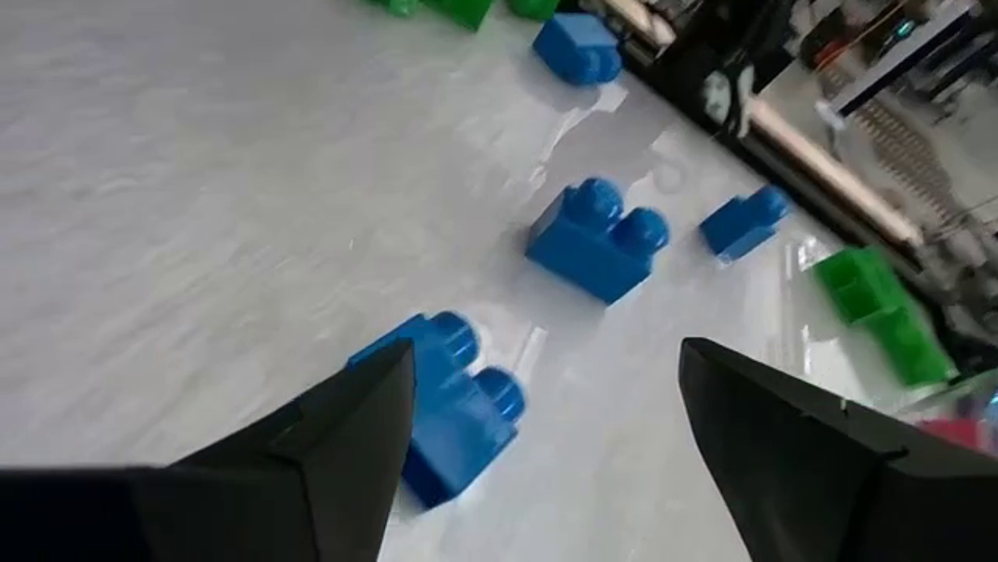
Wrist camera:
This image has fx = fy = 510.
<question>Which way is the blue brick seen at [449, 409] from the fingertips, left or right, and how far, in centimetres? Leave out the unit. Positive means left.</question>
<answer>+2.8</answer>
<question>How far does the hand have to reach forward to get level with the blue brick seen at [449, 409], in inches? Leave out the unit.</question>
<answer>2.7</answer>
